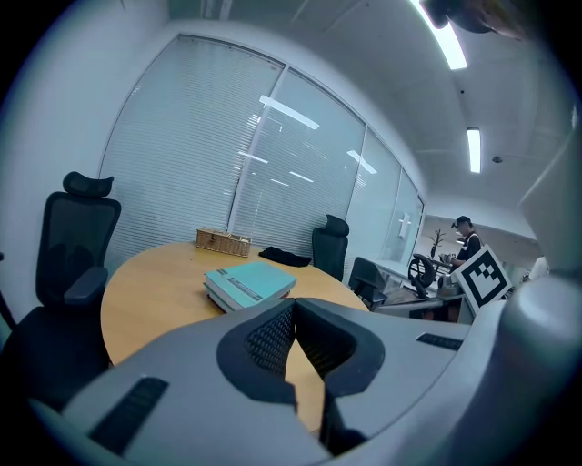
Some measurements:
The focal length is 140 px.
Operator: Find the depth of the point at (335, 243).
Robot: 1.21m
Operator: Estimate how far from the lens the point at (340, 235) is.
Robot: 1.23m
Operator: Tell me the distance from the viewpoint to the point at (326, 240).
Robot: 1.15m
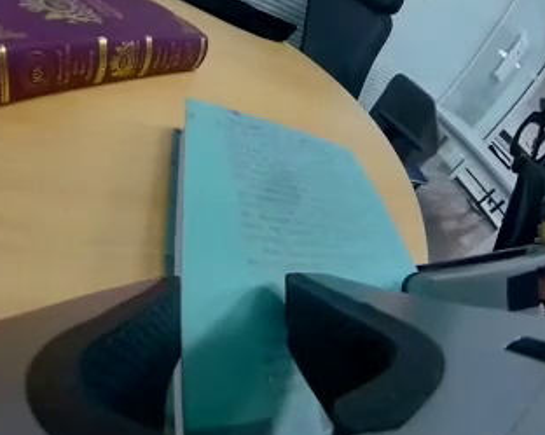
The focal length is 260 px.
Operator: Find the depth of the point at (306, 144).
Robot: 0.18m
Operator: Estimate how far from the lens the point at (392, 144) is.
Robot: 1.09m
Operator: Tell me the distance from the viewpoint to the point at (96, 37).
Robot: 0.14m
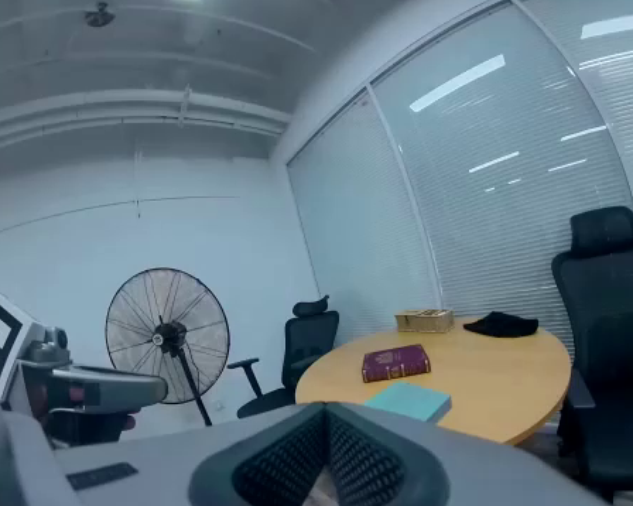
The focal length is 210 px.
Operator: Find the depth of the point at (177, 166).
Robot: 1.72m
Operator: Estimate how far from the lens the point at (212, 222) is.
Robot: 1.74m
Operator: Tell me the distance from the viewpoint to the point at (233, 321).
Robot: 1.58m
